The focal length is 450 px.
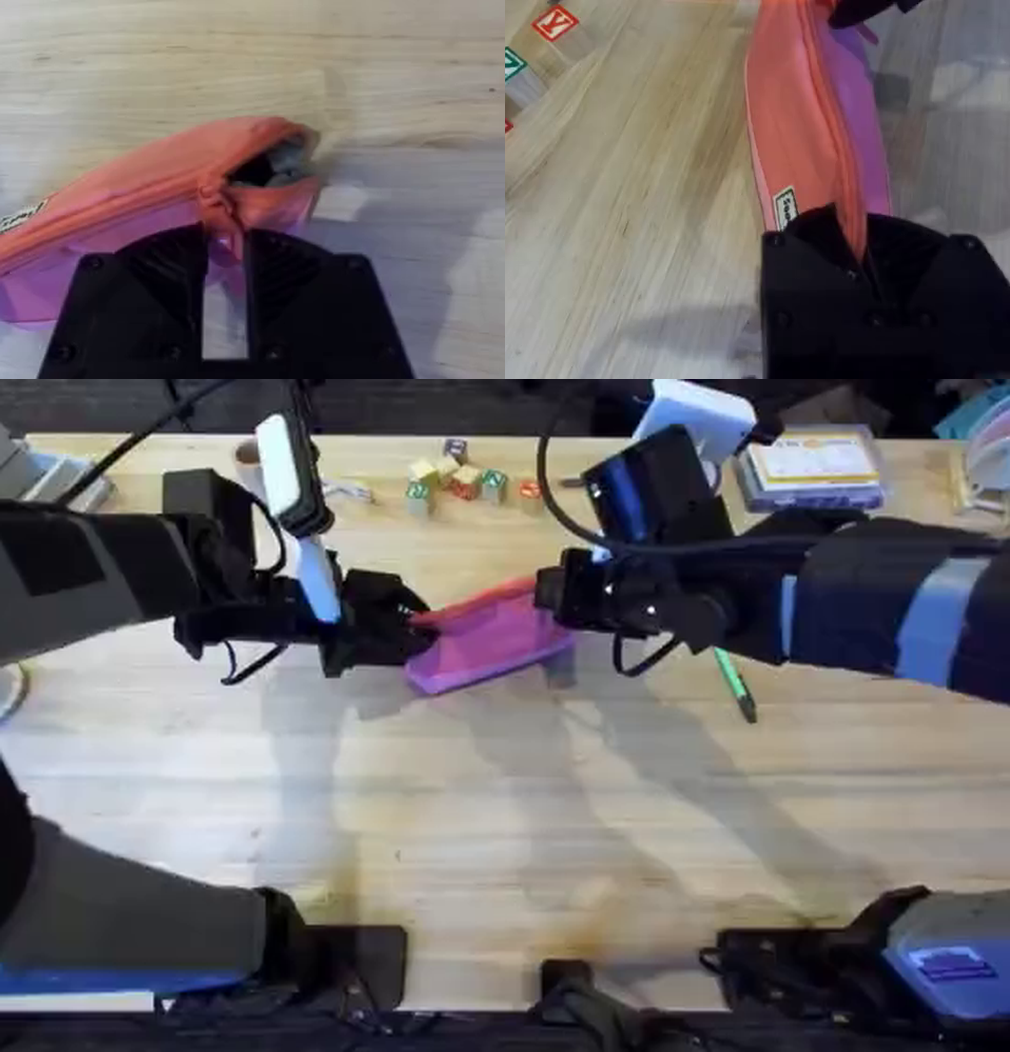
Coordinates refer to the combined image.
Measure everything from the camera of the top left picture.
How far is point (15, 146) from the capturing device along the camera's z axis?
1.031 feet

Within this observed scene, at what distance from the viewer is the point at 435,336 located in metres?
0.250

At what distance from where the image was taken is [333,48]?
0.883ft

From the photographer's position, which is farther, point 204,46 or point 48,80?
point 48,80

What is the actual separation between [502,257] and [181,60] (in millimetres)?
219

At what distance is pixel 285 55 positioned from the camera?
275 millimetres

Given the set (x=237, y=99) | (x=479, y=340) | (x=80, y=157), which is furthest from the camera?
(x=80, y=157)

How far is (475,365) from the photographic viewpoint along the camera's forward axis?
0.806 ft

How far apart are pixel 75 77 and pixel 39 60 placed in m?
0.033

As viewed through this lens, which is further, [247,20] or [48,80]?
[48,80]

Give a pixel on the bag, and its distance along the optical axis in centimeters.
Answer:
(117, 200), 20.2 centimeters

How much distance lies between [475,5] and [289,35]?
0.101 meters

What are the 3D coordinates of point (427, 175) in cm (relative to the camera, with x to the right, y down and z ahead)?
(9.6, -0.8, 25.5)

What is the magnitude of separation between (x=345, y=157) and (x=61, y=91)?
0.200m

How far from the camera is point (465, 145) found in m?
0.252

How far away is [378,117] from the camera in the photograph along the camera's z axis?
26.2 centimetres

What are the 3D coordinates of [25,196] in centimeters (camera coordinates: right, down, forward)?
(-16.4, 0.5, 31.1)

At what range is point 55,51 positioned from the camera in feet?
1.020
